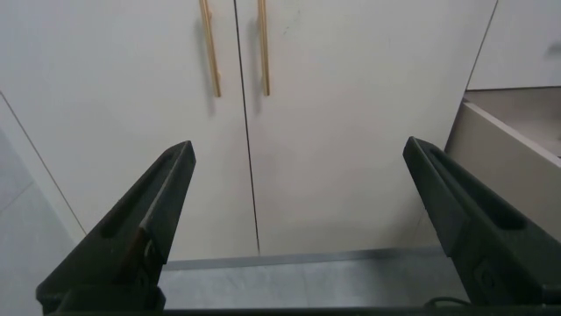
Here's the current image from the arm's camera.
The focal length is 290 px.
Do you think the spot at (x=89, y=162) or the spot at (x=38, y=39) is closer to the camera? Answer in a sentence. That would be the spot at (x=38, y=39).
Would you say the spot at (x=527, y=33) sits under 40 in away from the camera? Return a boolean. True
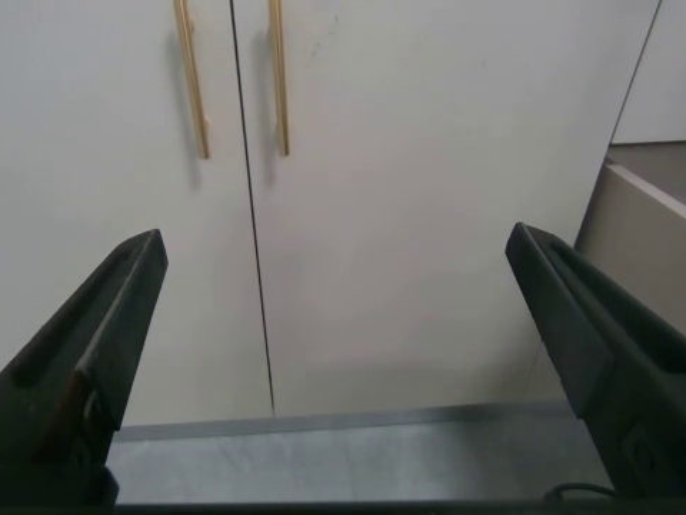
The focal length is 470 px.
Do you think the spot at (x=569, y=218) or the spot at (x=615, y=79) is closer to the camera? Answer in a sentence. That would be the spot at (x=615, y=79).
Would you say the spot at (x=293, y=319) sits under 50 in away from the camera? Return a boolean. True
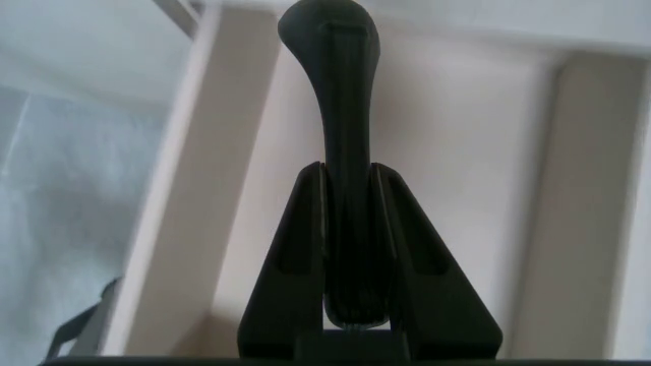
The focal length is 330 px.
Do you think the spot at (x=236, y=149) or the spot at (x=64, y=116) is closer to the camera? Answer in a sentence. That would be the spot at (x=236, y=149).
Would you say the spot at (x=294, y=136) sits under 24 in away from the camera? Return a boolean. True
